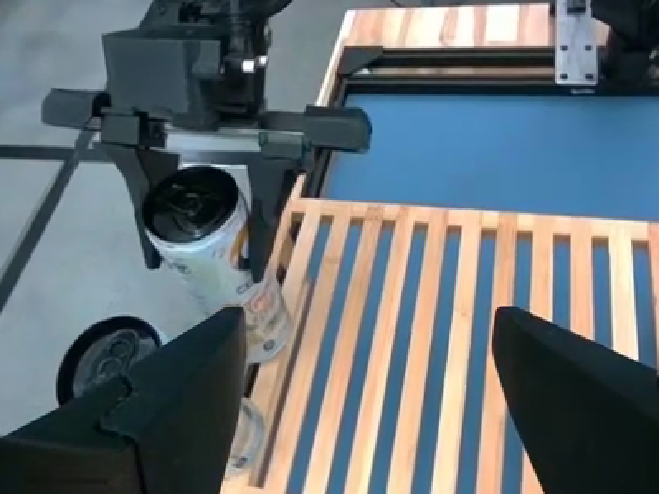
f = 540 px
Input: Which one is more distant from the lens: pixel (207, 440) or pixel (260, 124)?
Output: pixel (260, 124)
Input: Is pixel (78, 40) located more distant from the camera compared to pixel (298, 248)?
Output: yes
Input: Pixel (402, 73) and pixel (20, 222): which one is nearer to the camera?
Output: pixel (402, 73)
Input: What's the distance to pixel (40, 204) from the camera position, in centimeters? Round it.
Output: 195
